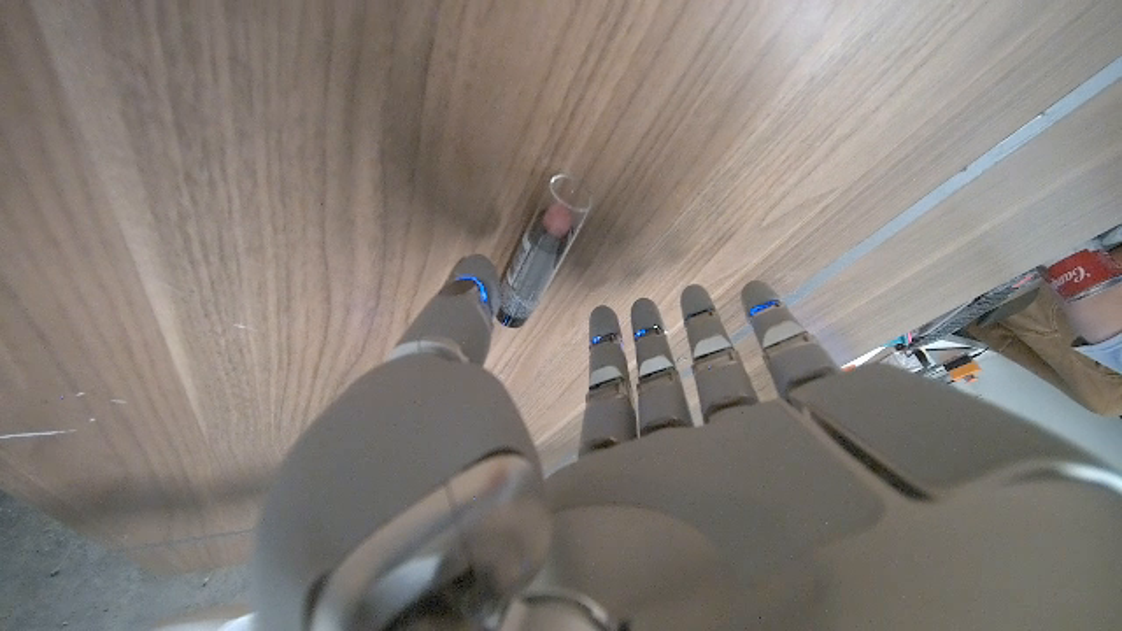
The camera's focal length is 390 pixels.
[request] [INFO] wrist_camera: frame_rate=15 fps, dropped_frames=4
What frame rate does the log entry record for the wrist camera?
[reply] The log entry records a frame rate of 15 fps.
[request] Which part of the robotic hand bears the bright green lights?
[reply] The lights are blue, on the digits
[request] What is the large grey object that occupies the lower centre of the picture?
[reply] A robotic hand
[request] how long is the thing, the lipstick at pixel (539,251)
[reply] about 0.072 m
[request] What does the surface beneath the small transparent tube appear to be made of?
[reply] The surface appears to be made of wood or a wood-effect laminate.
